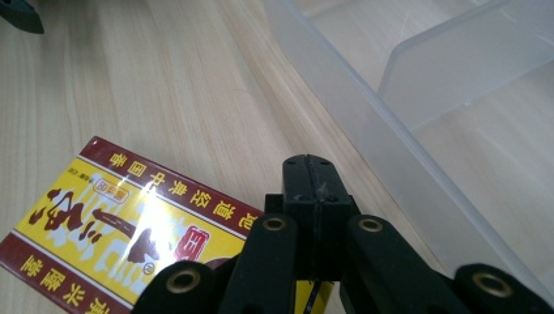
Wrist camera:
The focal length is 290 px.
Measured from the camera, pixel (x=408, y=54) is 9 centimeters away.
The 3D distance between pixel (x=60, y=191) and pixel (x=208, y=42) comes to 12 centimeters.
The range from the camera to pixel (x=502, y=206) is 12 centimeters.
